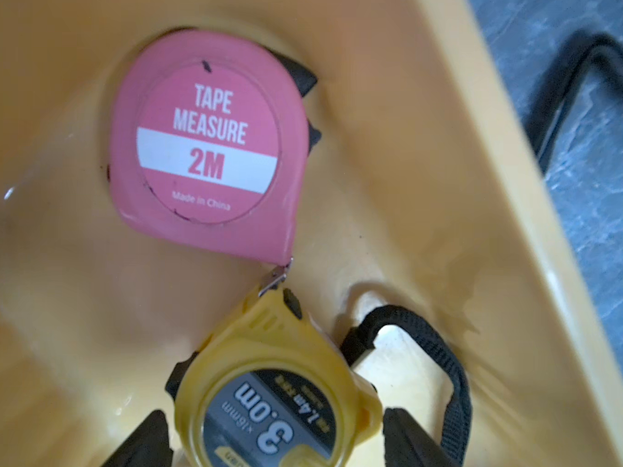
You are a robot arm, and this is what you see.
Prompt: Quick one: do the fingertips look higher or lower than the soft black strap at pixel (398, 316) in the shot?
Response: Lower

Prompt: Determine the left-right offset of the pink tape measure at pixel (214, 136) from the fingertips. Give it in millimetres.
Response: Left: 16 millimetres

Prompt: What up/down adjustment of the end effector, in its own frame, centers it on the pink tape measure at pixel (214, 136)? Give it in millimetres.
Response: Up: 77 millimetres

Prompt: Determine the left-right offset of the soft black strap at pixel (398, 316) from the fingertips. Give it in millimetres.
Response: Right: 47 millimetres

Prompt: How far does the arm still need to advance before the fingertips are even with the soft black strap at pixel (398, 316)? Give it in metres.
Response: 0.031 metres

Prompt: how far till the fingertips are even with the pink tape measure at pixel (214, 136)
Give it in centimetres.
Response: 2.8 centimetres

